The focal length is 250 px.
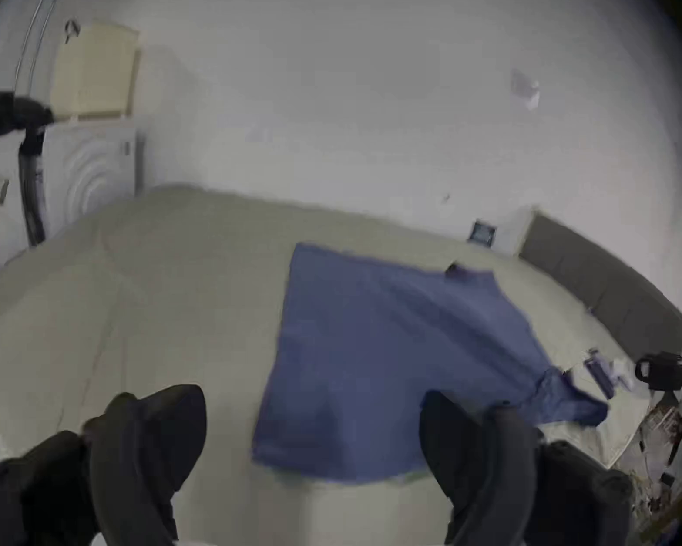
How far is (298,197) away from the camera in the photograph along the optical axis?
44.29 inches

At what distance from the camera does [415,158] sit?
107.8cm

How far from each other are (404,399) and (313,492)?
0.556ft

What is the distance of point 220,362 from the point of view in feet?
0.898

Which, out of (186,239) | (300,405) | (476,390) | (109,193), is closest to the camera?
(300,405)

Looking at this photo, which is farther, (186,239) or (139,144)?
(139,144)

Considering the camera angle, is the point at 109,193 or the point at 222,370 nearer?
the point at 222,370

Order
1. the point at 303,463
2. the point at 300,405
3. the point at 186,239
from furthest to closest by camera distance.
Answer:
the point at 186,239, the point at 300,405, the point at 303,463

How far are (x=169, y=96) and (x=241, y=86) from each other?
1.294ft

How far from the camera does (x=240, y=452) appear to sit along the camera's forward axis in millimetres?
187

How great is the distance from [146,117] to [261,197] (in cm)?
80.3

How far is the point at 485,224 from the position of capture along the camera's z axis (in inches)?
49.21

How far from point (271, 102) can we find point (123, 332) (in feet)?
3.556

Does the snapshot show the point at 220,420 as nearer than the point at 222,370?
Yes

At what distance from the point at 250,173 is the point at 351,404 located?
1096mm

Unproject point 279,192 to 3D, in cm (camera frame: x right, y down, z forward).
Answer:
(-28.4, -38.3, 110.7)

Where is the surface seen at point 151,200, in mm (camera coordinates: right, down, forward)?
(-744, -303, 762)

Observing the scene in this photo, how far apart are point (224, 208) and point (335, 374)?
781 millimetres

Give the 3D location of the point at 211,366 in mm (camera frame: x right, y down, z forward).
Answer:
(-160, 117, 265)

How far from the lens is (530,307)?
0.686 metres

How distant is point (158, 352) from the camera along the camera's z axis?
250mm

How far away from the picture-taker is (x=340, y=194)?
1135 millimetres

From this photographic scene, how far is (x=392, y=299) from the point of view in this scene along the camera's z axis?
0.505 meters
